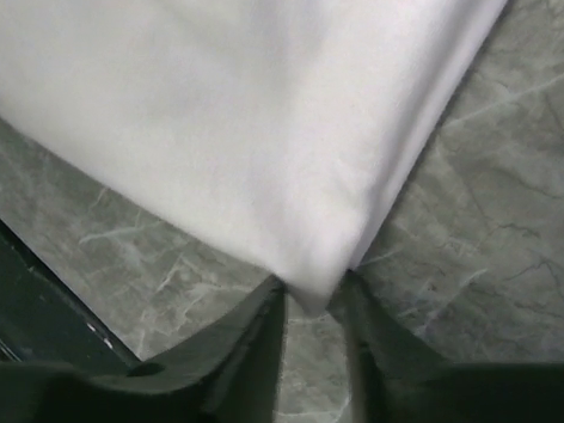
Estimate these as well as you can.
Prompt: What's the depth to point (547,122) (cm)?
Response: Roughly 10.7 centimetres.

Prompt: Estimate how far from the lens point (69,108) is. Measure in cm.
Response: Roughly 14.3 centimetres.

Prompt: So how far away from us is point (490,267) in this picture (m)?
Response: Roughly 0.125 metres.

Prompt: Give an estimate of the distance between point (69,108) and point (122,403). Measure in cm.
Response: Roughly 12.0 centimetres.

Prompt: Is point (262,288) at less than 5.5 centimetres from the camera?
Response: No.

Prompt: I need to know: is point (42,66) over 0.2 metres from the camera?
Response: No.

